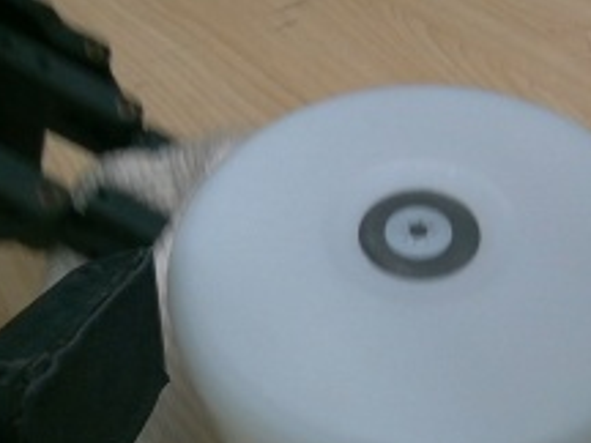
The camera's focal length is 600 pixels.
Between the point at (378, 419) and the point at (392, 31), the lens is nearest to the point at (378, 419).
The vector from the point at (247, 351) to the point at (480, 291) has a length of 3.0 cm.
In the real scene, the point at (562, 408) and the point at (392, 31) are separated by 33.3 cm, point to point.
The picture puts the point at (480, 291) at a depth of 7.4 cm.
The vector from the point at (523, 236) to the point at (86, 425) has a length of 6.0 cm.
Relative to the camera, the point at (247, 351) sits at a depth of 7.3 cm.
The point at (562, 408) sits 6.3 cm from the camera.
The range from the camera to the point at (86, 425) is 7.2 cm.
